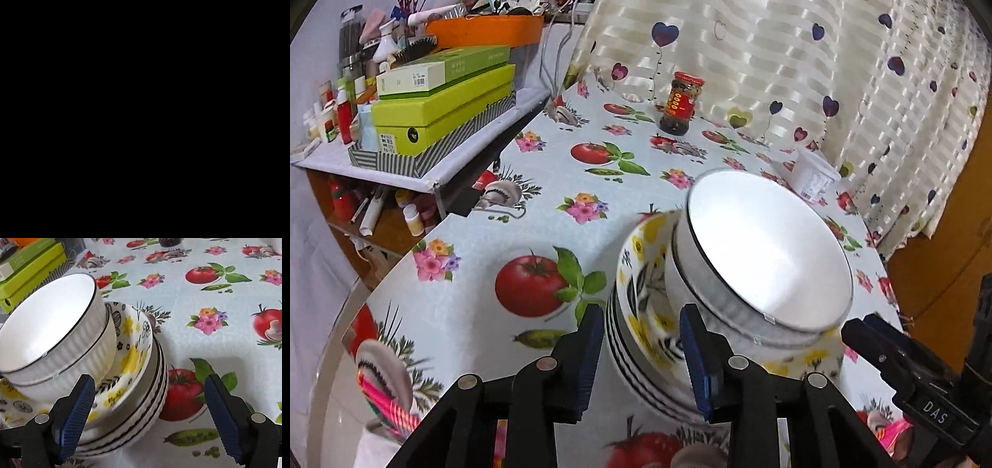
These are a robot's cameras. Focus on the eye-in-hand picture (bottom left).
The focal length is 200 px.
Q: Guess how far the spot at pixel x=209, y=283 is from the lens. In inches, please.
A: 13.3 inches
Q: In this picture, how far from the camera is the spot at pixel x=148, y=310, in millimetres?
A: 335 millimetres
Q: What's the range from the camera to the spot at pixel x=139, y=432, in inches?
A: 6.8 inches
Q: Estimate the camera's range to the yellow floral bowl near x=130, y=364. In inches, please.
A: 7.9 inches
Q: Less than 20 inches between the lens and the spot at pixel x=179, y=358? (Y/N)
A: Y
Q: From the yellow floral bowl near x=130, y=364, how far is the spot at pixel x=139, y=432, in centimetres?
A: 6.8 centimetres
